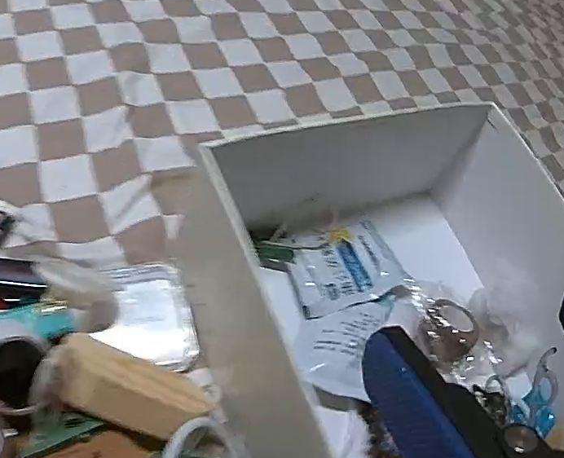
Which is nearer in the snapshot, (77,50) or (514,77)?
(77,50)

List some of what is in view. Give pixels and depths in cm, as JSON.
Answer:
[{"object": "wooden block", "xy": [131, 389], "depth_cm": 23.6}, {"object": "white box", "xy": [351, 128], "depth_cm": 30.3}]

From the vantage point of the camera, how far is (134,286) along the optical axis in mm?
313

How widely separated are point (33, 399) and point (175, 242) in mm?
139

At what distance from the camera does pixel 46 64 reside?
0.386m

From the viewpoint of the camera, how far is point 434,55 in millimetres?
595

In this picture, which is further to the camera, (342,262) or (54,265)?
(342,262)

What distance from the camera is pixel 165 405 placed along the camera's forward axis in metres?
0.244

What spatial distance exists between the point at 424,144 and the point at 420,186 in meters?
0.072

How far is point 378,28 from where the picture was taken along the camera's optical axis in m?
0.583

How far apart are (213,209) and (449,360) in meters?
0.204

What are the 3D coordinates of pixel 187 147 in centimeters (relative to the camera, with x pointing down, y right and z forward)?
(-6.6, -7.5, 39.4)

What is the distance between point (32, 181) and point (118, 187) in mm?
64

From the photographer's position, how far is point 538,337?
375mm

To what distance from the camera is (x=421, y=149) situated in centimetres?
37.7

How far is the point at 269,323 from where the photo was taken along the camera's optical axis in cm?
21.7

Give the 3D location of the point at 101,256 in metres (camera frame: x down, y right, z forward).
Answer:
(0.019, -0.117, 0.313)

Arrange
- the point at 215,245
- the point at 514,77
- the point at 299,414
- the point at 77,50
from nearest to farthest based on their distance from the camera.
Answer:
the point at 299,414
the point at 215,245
the point at 77,50
the point at 514,77
